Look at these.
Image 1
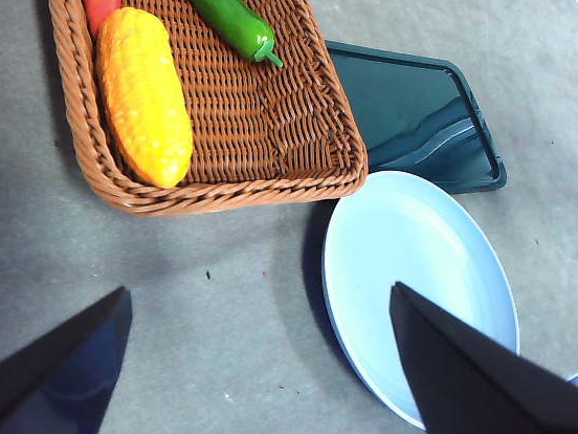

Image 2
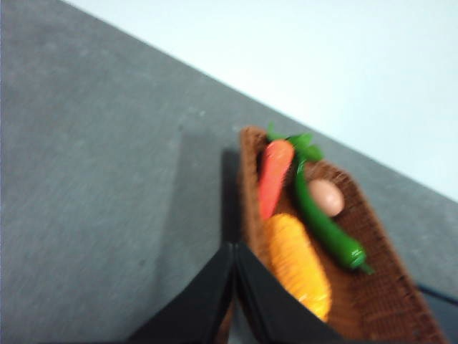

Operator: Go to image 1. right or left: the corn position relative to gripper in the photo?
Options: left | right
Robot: left
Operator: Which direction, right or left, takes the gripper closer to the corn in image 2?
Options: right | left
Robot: right
